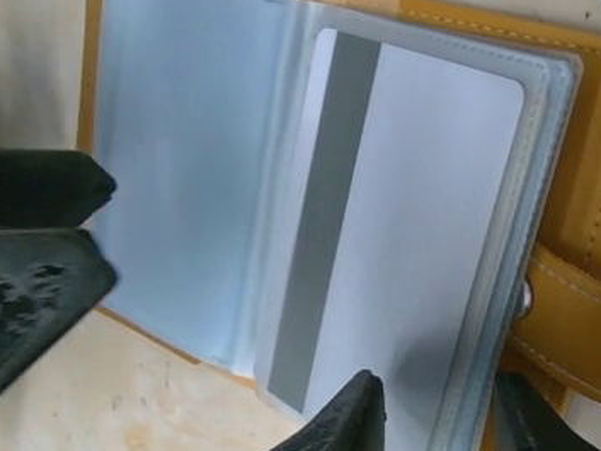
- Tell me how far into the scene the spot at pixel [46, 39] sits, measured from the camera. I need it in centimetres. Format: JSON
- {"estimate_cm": 24.8}
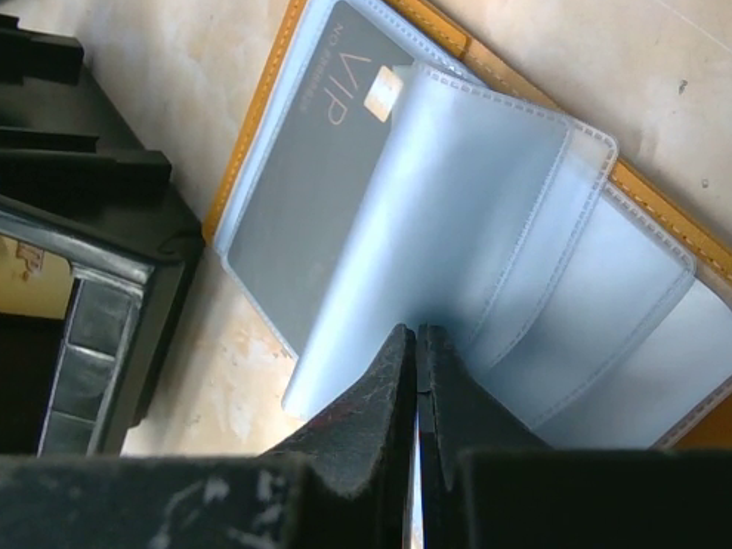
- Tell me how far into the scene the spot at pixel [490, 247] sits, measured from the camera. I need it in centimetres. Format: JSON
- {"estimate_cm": 13.3}
